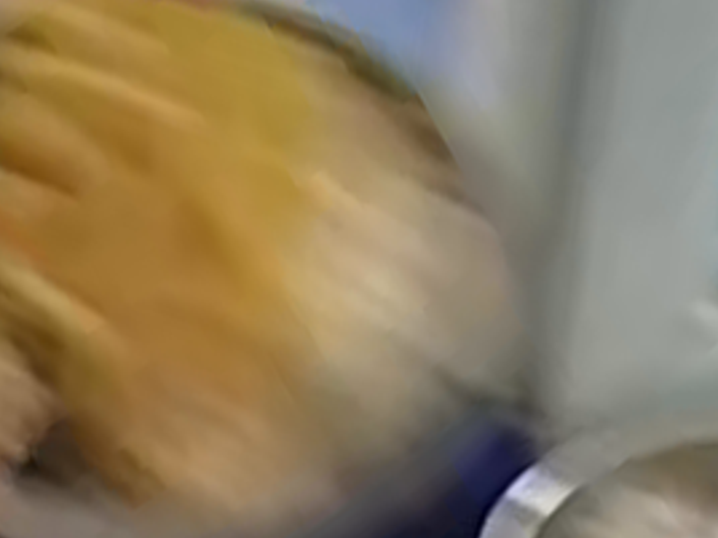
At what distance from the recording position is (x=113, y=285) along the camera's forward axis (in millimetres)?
431

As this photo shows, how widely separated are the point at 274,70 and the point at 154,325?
0.078m

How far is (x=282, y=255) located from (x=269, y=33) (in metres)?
0.070

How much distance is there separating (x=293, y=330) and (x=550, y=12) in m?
0.162

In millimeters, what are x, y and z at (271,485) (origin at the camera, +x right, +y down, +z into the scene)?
(-17, 43, 419)

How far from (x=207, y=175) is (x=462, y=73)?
15.4 cm

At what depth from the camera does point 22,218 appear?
0.434 m

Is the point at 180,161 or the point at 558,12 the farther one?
the point at 558,12

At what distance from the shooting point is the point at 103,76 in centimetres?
45.2

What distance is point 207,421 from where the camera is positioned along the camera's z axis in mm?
423

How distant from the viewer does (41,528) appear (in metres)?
0.413

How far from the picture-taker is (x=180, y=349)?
42.7 cm

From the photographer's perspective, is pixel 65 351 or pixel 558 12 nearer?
pixel 65 351

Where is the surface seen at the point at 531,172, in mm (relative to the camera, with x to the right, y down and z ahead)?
(48, -27, 590)

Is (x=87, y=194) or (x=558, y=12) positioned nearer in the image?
(x=87, y=194)

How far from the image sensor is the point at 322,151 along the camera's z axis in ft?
1.529

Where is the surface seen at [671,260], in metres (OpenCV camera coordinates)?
(0.089, -0.002, 0.611)

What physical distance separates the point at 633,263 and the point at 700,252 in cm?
2.0

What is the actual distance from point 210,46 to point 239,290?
66 millimetres

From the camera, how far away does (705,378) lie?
2.105 feet

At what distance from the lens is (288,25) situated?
0.492 metres
